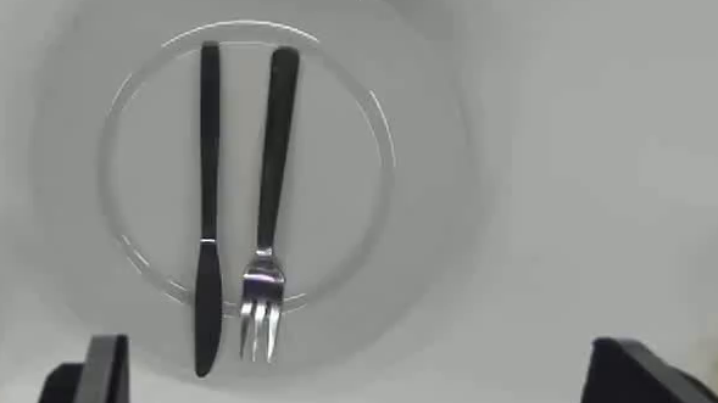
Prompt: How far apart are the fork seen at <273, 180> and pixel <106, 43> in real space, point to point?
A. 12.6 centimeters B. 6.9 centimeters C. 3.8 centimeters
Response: A. 12.6 centimeters

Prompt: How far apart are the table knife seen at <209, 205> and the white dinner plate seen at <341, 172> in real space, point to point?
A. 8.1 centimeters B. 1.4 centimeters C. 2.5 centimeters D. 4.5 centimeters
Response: A. 8.1 centimeters

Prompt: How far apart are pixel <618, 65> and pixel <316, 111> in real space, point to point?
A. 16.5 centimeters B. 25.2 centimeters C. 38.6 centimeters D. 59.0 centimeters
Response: A. 16.5 centimeters

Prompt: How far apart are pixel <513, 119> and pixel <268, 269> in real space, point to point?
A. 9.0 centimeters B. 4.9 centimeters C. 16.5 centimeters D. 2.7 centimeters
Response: C. 16.5 centimeters

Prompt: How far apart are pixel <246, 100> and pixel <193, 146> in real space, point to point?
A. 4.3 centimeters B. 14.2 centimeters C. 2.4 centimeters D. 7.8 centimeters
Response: A. 4.3 centimeters

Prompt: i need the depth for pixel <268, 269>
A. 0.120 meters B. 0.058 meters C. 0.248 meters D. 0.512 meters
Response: D. 0.512 meters

